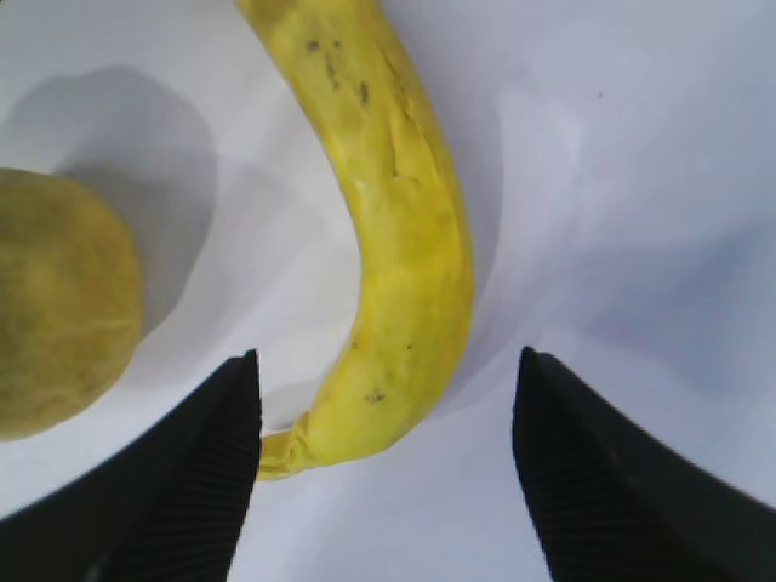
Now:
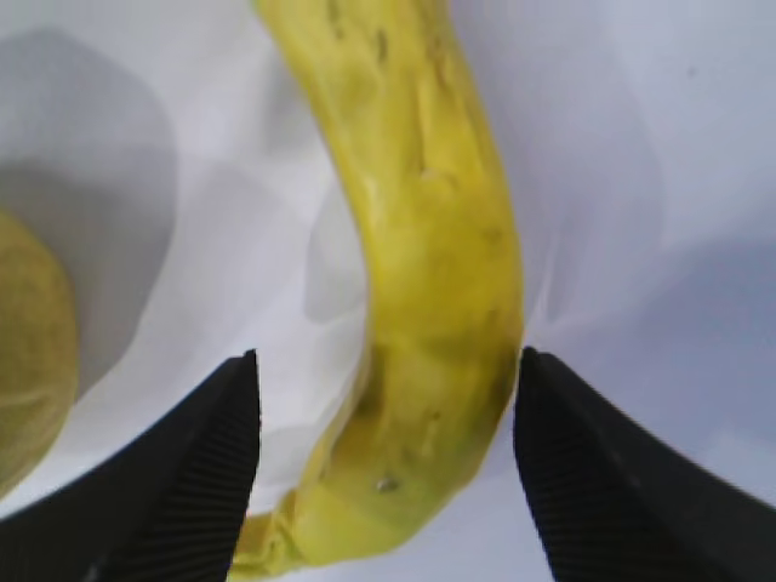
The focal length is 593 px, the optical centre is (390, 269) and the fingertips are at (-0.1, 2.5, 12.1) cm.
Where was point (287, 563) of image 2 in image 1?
[303, 462]
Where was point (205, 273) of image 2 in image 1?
[239, 246]
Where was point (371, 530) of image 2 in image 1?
[365, 432]
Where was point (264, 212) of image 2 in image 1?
[285, 201]
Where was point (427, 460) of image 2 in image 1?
[403, 377]
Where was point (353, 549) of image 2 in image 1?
[352, 448]
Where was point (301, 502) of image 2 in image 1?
[313, 418]
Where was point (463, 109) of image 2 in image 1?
[422, 134]
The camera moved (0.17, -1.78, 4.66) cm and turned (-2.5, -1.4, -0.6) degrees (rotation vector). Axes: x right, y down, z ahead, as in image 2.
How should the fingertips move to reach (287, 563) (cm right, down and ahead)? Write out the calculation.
Match in image 1: (303, 462)
Lens distortion: small
Without the rotation = (303, 462) rotated by (2.5, 1.4, 0.6) degrees = (317, 432)
Shift in y = 432 - 563 = -131 px
Pixels from centre = 432 - 269 = 163 px
Depth = (focal length * move down - pixels from centre * move ahead) / shift = (593 * (-1.78) - 163 * 4.66) / (-131) = (-1055.54 - 759.58) / (-131) = -1815.12 / (-131) = 13.9 cm
Right of the camera = (x - centre x) * depth / focal length = (287 - 390) * 13.9 / 593 = -2.4 cm
Down from the camera = (y - centre y) * depth / focal length = (563 - 269) * 13.9 / 593 = 6.9 cm
From the fingertips = (right, down, depth) - fingertips = (-2.4, 6.9, 13.9) - (-0.1, 2.5, 12.1) = (-2.3, 4.4, 1.8) cm
Between the fingers? no
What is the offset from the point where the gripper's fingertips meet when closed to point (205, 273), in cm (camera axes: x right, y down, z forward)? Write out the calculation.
Match in image 1: (239, 246)
Lens distortion: small
Without the rotation = (239, 246) rotated by (2.5, 1.4, 0.6) degrees = (254, 219)
Shift in y = 219 - 273 = -54 px
Pixels from centre = 219 - 269 = -50 px
Depth = (focal length * move down - pixels from centre * move ahead) / shift = (593 * (-1.78) - (-50) * 4.66) / (-54) = (-1055.54 - (-233)) / (-54) = -822.54 / (-54) = 15.2 cm
Right of the camera = (x - centre x) * depth / focal length = (205 - 390) * 15.2 / 593 = -4.7 cm
Down from the camera = (y - centre y) * depth / focal length = (273 - 269) * 15.2 / 593 = 0.1 cm
From the fingertips = (right, down, depth) - fingertips = (-4.7, 0.1, 15.2) - (-0.1, 2.5, 12.1) = (-4.6, -2.4, 3.1) cm
Between the fingers? no
